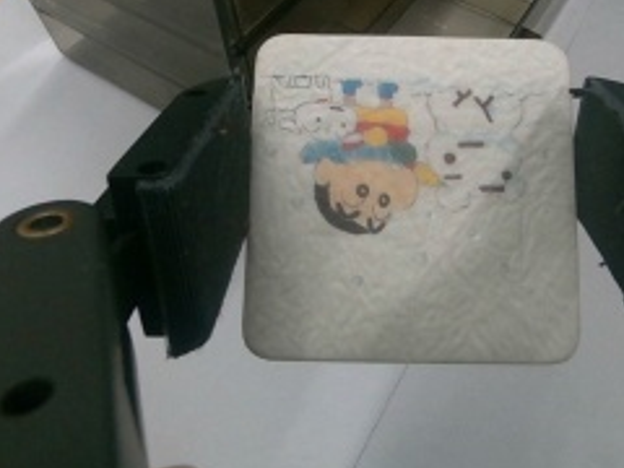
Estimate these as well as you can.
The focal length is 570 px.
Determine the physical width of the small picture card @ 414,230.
about 2.0 in
